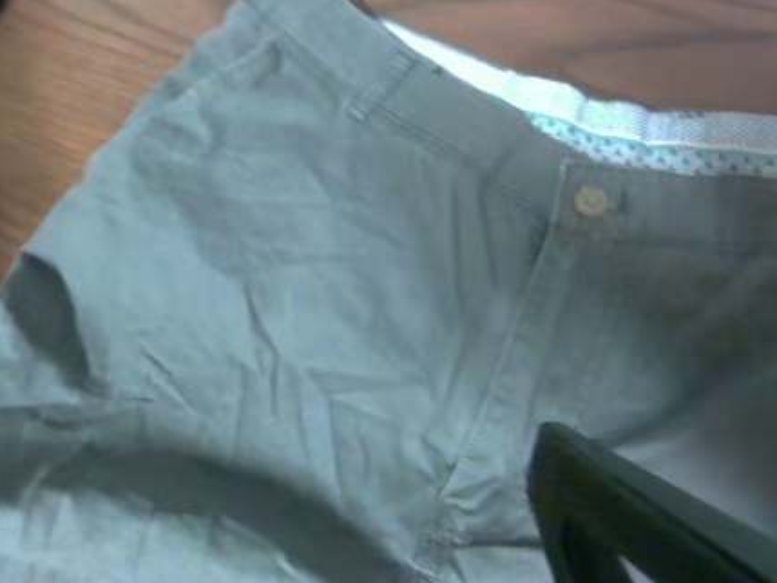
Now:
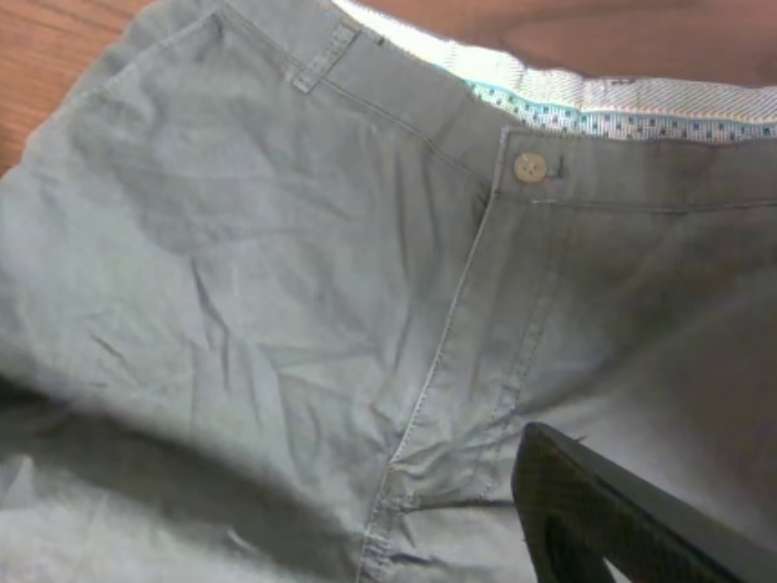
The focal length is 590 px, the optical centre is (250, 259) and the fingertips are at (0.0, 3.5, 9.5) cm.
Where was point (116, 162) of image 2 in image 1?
[174, 184]
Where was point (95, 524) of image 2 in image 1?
[145, 556]
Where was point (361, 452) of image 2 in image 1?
[411, 483]
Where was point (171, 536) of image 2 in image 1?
[221, 568]
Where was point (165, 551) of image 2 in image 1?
[217, 578]
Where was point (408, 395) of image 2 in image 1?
[460, 428]
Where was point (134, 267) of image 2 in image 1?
[189, 287]
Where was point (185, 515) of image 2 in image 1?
[233, 544]
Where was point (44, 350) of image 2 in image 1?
[94, 362]
